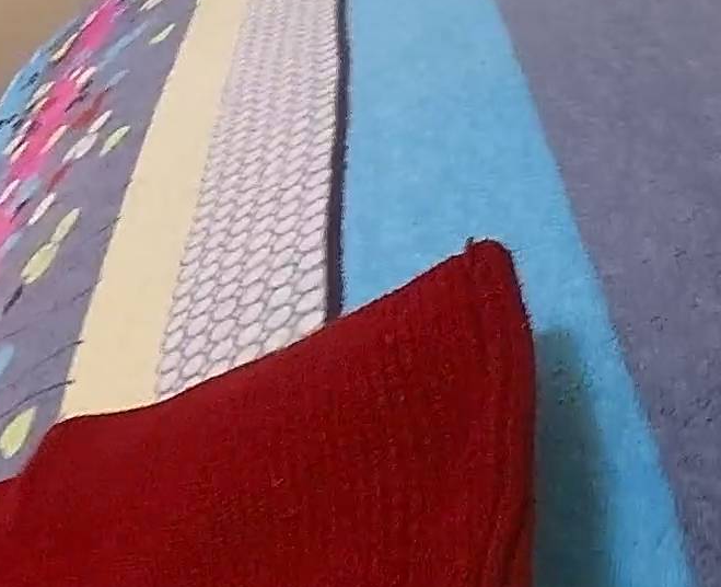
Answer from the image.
The spot at pixel column 107, row 261 is farther from the camera than the spot at pixel column 464, row 46 by 113 mm.
The camera is separated from the spot at pixel column 616, row 147 by 306 mm.
The distance from the spot at pixel column 107, row 261 to the spot at pixel column 464, row 46 is 275 mm.
